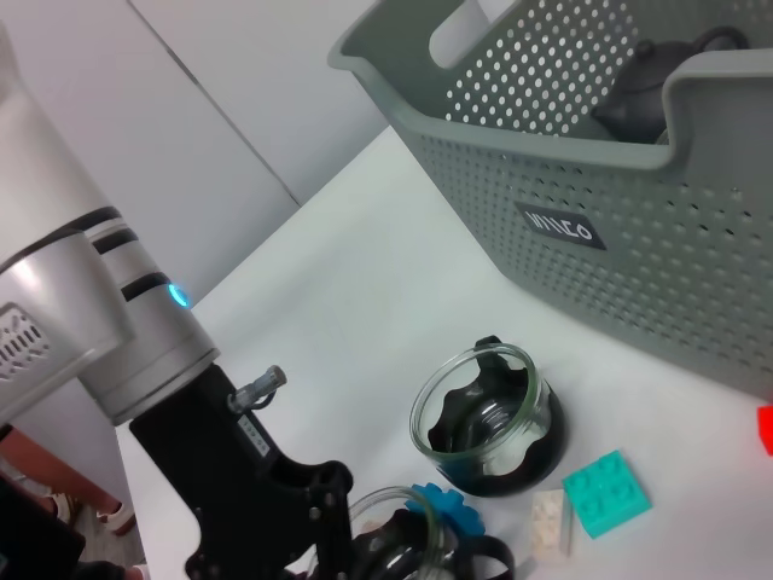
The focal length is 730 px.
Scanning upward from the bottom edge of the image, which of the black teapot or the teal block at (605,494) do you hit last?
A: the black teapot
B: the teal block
A

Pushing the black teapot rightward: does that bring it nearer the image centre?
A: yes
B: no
B

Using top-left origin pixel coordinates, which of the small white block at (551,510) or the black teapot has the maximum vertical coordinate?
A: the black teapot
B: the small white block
B

